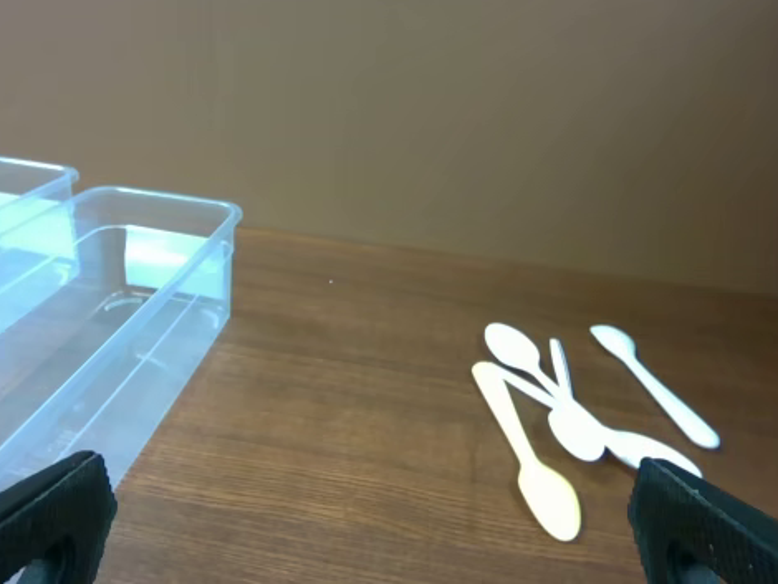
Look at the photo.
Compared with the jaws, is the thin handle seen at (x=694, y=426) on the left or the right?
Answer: right
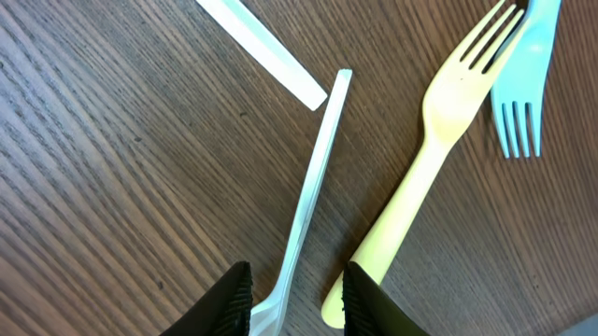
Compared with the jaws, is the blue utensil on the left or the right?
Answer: right
